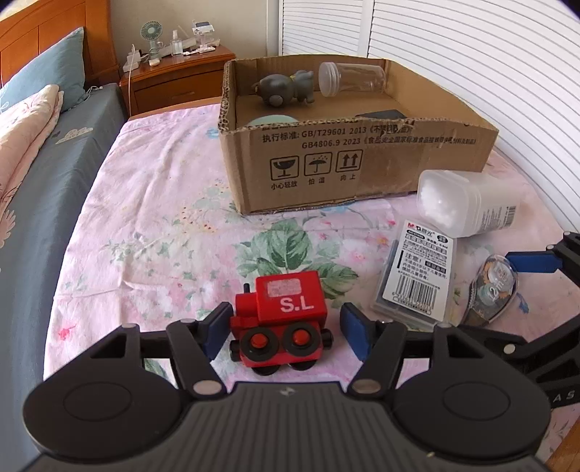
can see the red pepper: no
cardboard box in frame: yes
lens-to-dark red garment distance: not in this picture
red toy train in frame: yes
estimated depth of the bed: 206 millimeters
